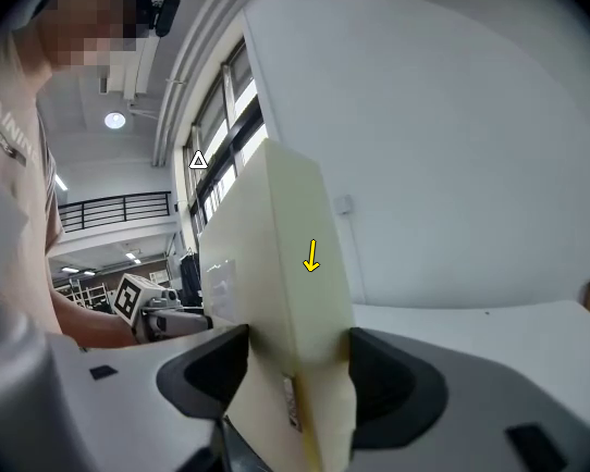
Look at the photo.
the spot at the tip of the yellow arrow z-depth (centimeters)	8.5
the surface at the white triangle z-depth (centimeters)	313.7
